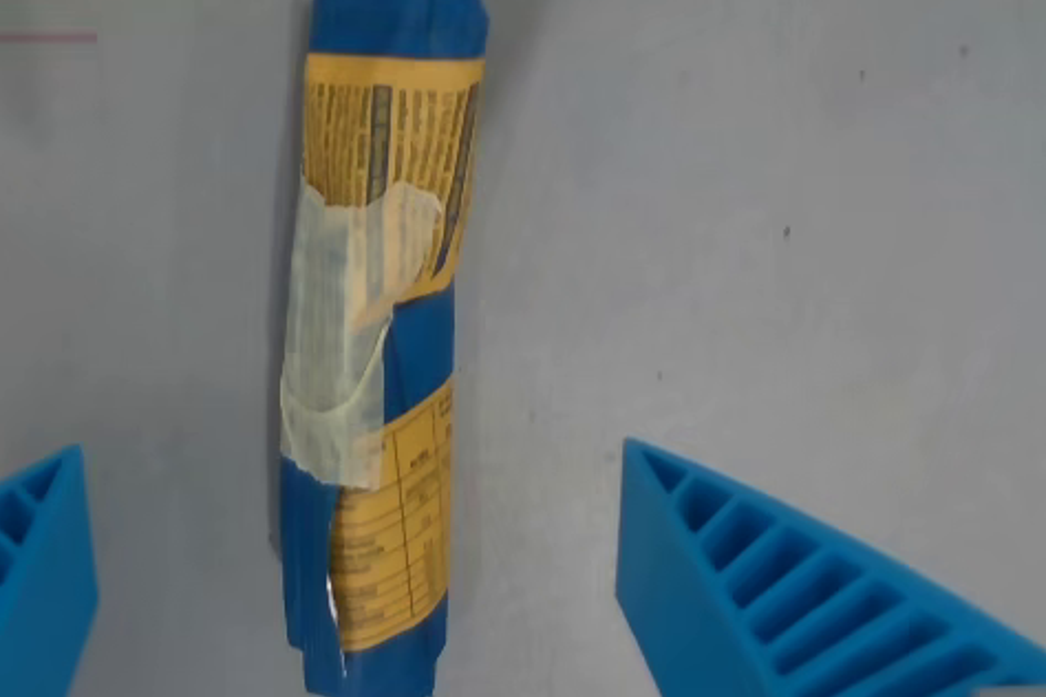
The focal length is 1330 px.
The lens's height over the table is 26.7 cm.
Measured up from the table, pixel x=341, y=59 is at 2.7 cm.
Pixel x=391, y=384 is 2.9 cm above the table.
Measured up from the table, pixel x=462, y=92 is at 3.1 cm.
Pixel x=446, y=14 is 3.4 cm above the table.
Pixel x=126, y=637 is 0.0 cm above the table.
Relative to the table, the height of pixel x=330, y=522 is 3.4 cm.
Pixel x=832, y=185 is 0.0 cm above the table.
